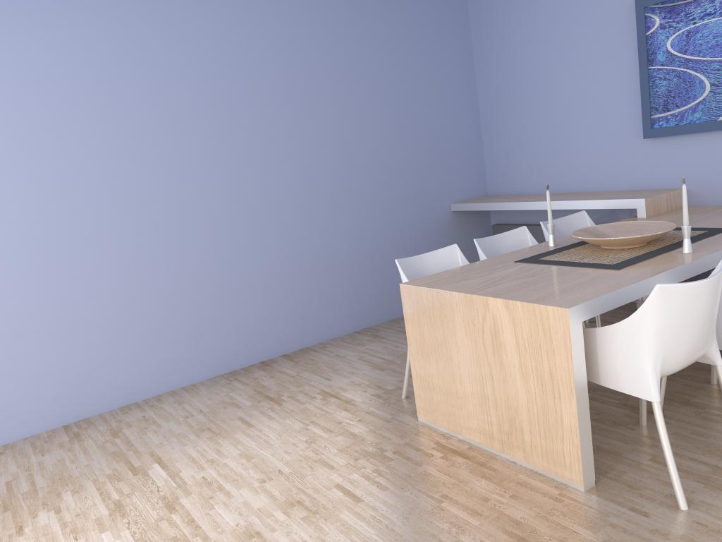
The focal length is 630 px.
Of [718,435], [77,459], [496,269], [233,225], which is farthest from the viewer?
[233,225]

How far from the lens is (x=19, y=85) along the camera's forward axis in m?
3.60

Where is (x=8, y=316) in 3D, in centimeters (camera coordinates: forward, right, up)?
(365, -206, -27)

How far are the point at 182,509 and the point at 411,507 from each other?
0.99 m

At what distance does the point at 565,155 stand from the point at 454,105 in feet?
3.50

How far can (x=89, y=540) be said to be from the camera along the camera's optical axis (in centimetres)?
252

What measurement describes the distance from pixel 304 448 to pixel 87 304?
5.80 feet

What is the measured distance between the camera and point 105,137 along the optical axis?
387 cm

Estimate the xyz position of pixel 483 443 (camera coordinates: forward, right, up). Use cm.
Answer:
(279, 55, -77)

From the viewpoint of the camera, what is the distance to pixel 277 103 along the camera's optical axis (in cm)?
448

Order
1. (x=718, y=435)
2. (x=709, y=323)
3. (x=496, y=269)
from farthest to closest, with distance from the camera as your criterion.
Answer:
(x=496, y=269) > (x=718, y=435) > (x=709, y=323)

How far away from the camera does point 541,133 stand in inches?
199

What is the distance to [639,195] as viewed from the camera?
4112 millimetres

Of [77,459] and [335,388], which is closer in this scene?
[77,459]

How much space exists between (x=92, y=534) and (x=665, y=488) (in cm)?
226

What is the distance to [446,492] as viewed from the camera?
8.16 ft

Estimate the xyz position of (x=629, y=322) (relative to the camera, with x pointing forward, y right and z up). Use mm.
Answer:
(2215, 953, -181)

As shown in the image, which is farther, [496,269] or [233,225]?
[233,225]

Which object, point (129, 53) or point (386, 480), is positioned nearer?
point (386, 480)

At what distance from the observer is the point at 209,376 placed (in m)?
4.35

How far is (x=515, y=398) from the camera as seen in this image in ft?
8.38

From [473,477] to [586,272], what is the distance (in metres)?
1.01

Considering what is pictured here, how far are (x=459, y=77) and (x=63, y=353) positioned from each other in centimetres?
378
